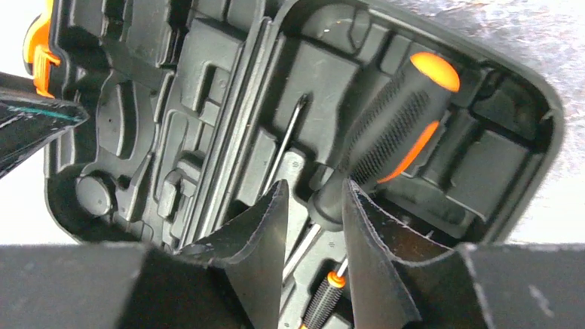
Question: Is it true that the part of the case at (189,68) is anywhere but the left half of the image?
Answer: no

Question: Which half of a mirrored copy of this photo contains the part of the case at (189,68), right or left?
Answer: right

